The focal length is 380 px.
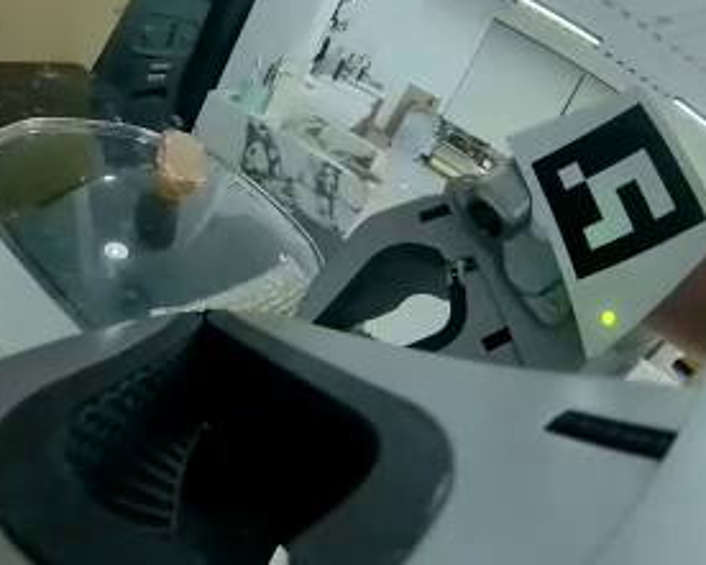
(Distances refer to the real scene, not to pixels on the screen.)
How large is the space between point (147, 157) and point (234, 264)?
0.499 ft

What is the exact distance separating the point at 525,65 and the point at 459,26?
975 mm

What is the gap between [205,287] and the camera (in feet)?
0.868

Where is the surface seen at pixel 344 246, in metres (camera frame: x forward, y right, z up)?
(0.222, -0.004, 0.019)

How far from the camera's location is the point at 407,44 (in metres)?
4.635

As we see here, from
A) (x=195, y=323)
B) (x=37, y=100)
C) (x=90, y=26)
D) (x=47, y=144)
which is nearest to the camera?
(x=195, y=323)

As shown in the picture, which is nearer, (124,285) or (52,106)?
(124,285)

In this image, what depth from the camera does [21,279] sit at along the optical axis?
16.7 cm

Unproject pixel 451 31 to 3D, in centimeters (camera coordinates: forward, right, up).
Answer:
(451.1, 149.5, 300.9)

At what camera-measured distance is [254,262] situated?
31.9cm

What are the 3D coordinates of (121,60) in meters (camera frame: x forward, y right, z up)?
(0.801, -0.610, 0.589)

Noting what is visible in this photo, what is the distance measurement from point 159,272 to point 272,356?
191 millimetres

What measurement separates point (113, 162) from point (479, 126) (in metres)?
5.451

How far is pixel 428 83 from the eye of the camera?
4854 mm

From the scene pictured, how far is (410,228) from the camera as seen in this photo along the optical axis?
213 mm

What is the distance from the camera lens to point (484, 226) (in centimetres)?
18.7

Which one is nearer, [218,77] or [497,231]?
[497,231]

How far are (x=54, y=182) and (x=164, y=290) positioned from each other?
0.124 m

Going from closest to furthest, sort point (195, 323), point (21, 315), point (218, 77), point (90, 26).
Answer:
point (195, 323), point (21, 315), point (90, 26), point (218, 77)

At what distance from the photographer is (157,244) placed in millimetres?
260

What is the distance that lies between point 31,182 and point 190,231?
0.133 meters

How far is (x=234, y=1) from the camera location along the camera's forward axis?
1.185m
